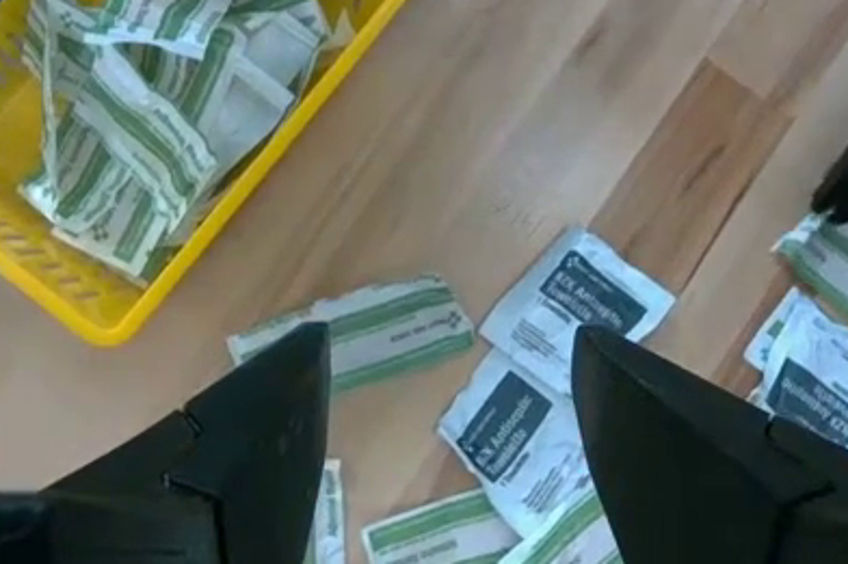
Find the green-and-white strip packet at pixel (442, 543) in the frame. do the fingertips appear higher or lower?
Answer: In the frame, the fingertips appear higher than the green-and-white strip packet at pixel (442, 543).
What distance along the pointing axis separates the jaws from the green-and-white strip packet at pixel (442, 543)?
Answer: Along where the gripper points, the separation between its tips and the green-and-white strip packet at pixel (442, 543) is 9.7 centimeters.
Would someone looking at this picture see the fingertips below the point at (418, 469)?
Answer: No.
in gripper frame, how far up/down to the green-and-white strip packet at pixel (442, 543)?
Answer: The up/down move of the end effector in its own frame that lines it up with the green-and-white strip packet at pixel (442, 543) is 12.6 centimeters down.
